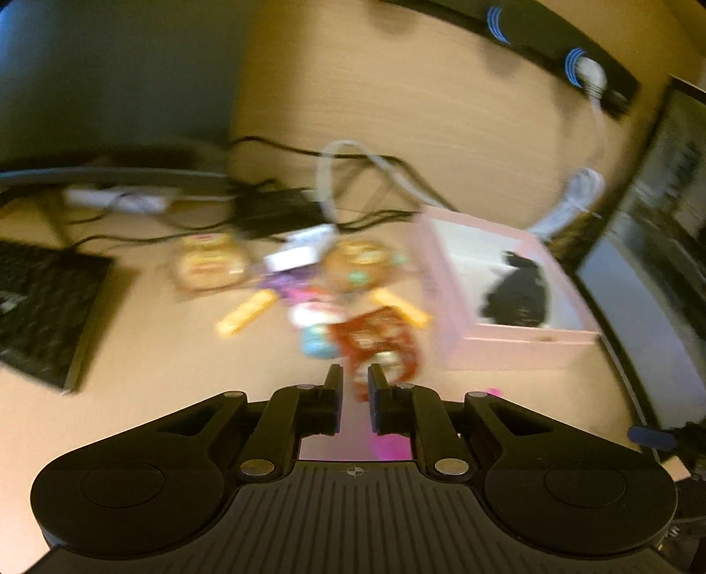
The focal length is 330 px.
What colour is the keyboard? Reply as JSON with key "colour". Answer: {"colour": "black"}
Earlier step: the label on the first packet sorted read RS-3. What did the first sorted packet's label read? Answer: It read RS-3
Camera-to-wall socket strip at x=573, y=66 range in cm? Round it. Write numbers in words. Answer: Twenty-eight centimetres.
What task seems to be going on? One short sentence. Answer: The gripper seems to be picking up small packets from the desk, perhaps to put them in a box.
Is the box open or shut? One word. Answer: Open
